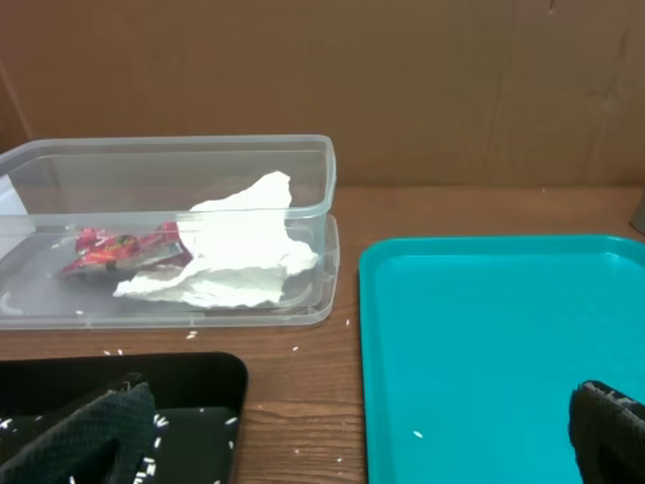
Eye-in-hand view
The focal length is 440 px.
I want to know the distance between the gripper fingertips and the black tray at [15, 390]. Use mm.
290 mm
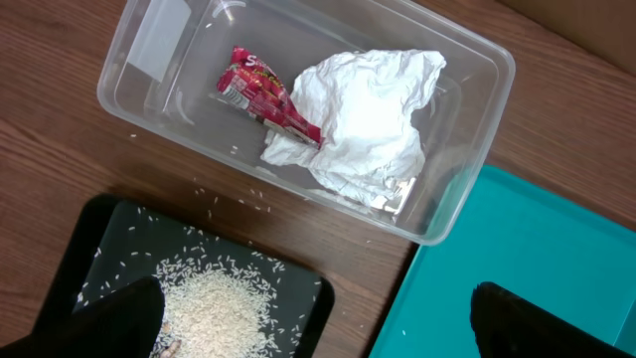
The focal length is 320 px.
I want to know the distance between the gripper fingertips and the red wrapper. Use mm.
292 mm
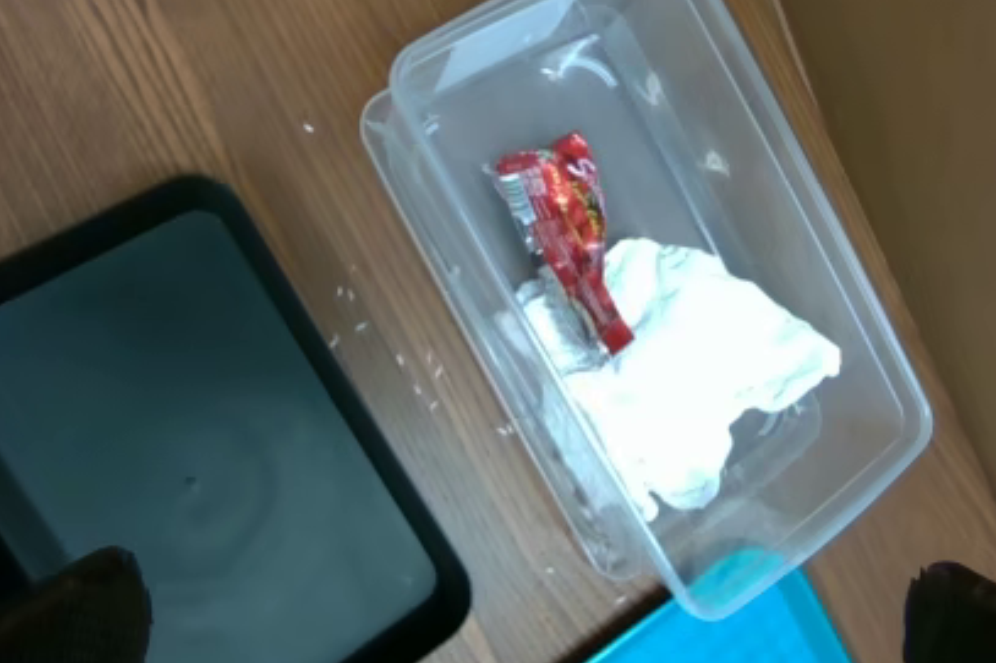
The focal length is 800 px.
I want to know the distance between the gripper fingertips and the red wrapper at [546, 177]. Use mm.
392 mm
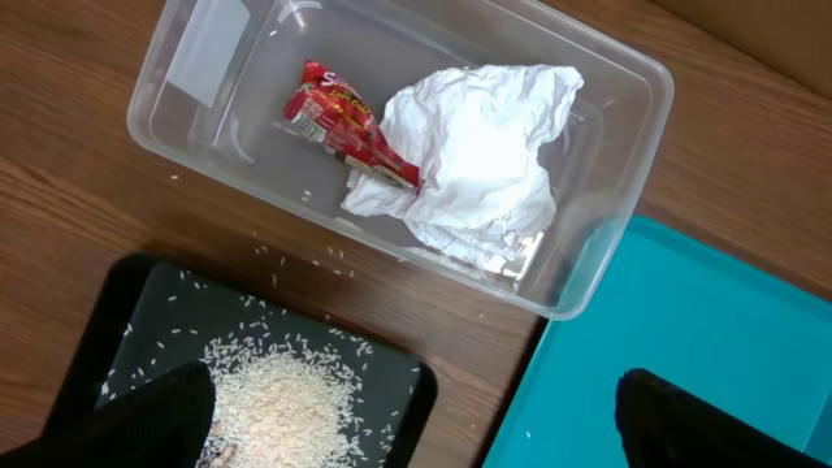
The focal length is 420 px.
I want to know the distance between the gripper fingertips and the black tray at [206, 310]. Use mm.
321 mm
